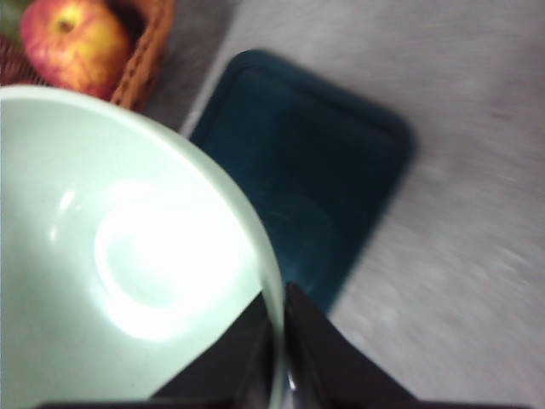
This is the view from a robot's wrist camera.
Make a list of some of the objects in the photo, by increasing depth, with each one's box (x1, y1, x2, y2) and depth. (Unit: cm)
- red yellow apple: [20, 0, 131, 99]; 26.1 cm
- brown wicker basket: [0, 0, 175, 111]; 26.9 cm
- dark blue tray: [192, 50, 414, 310]; 29.3 cm

